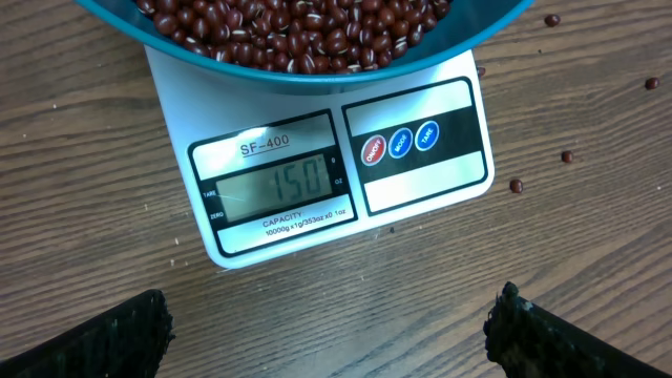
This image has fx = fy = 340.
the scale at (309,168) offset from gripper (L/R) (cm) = 1.3 to the left
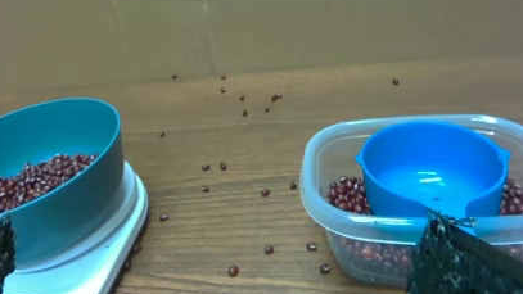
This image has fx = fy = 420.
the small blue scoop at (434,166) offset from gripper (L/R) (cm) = 16.1 to the right
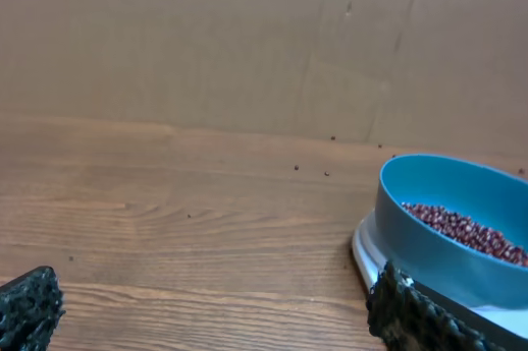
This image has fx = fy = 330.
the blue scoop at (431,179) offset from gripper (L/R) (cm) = 22.6 to the right
